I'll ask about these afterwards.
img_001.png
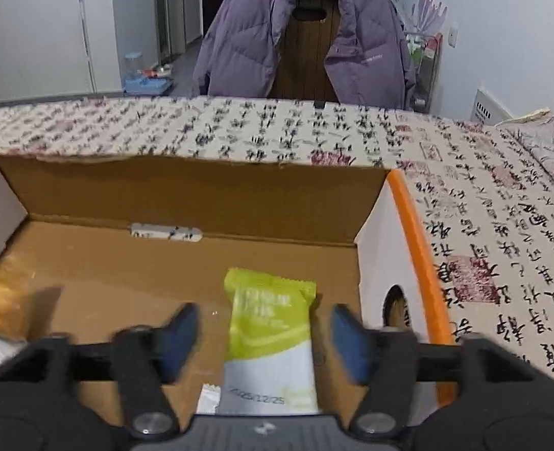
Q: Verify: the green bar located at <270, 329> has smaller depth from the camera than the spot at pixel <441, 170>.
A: yes
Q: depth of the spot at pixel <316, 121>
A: 0.469 meters
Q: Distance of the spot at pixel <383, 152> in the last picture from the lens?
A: 0.411 meters
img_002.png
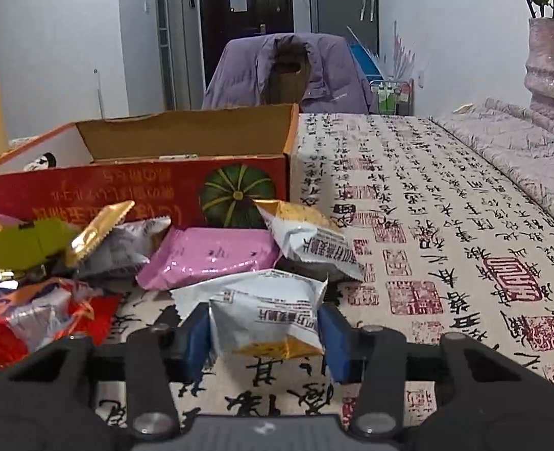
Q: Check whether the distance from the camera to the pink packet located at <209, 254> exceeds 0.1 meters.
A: yes
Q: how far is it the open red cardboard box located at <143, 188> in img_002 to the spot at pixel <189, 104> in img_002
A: 4.338 meters
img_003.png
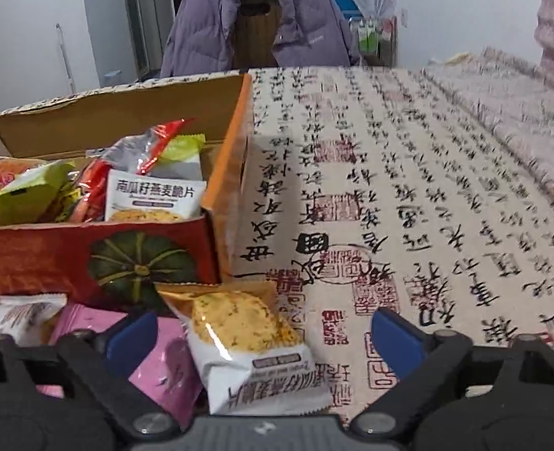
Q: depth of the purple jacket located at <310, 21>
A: 1.013 meters
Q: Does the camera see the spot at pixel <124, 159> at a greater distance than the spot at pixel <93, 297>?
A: yes
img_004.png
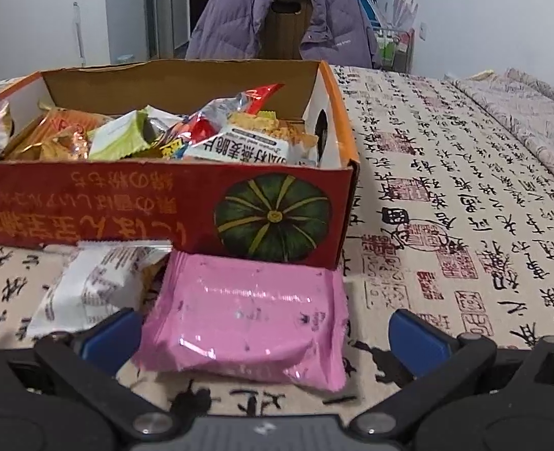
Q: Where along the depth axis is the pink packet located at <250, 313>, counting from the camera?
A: 0.162 meters
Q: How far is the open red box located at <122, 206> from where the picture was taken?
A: 0.188 meters
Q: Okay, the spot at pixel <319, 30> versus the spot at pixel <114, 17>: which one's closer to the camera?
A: the spot at pixel <319, 30>
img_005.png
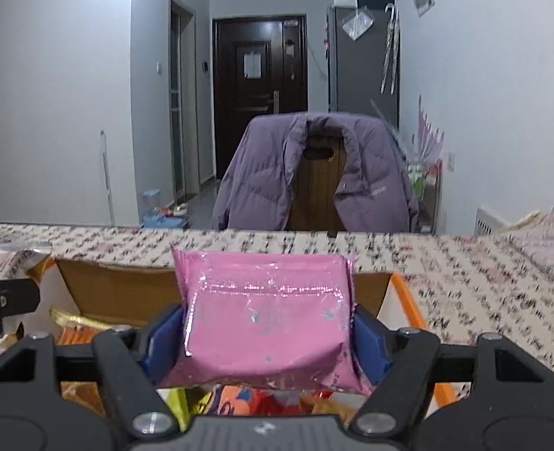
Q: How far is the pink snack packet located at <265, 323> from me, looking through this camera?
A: 0.127 meters
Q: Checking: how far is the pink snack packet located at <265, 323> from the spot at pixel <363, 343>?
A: 0.034 meters
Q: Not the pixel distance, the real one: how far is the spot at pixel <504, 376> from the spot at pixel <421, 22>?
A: 2.446 meters
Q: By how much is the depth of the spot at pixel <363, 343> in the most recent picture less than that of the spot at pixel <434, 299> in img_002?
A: 0.110 meters
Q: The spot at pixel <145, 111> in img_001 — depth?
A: 0.486 meters
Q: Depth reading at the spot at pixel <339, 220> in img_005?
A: 1.135 meters
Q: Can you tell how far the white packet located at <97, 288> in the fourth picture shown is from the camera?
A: 0.157 meters
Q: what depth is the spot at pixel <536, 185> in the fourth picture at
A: 0.321 meters
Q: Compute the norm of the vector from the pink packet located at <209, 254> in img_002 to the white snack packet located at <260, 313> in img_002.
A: 0.119 meters
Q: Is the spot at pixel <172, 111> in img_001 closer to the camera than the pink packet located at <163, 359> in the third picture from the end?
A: no
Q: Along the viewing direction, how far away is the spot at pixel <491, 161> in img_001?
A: 0.414 meters
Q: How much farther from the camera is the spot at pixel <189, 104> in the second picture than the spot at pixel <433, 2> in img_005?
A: 2.575 meters
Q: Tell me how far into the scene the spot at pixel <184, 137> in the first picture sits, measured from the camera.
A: 0.422 meters
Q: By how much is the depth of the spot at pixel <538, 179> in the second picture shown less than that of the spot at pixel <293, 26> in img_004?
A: 0.700 meters
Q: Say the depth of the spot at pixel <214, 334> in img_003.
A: 0.140 meters
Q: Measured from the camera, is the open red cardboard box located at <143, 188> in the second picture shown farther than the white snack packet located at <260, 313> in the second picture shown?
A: yes
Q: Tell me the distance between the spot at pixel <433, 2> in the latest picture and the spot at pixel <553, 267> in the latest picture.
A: 1.870 meters
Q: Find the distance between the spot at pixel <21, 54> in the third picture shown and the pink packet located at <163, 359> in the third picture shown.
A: 3.177 meters
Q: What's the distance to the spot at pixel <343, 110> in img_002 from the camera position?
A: 1.219 meters
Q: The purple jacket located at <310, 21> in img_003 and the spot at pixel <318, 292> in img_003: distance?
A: 1.030 meters
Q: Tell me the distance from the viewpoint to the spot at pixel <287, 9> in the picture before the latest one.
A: 1.056 meters
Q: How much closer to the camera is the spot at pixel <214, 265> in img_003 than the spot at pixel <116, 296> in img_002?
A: 0.057 meters
